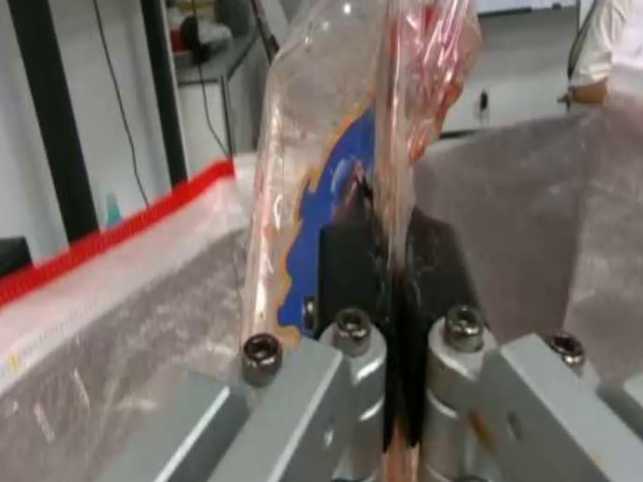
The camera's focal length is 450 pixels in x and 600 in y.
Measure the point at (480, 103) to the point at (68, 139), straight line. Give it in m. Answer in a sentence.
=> Between the point at (480, 103) and the point at (68, 139), the distance is 2.58 metres.
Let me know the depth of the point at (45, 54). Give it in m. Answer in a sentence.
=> The point at (45, 54) lies at roughly 0.72 metres from the camera.
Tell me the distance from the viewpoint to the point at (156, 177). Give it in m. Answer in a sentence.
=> From the look of it, the point at (156, 177) is 1.36 metres from the camera.
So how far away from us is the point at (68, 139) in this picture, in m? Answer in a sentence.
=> In this image, the depth of the point at (68, 139) is roughly 0.78 metres.
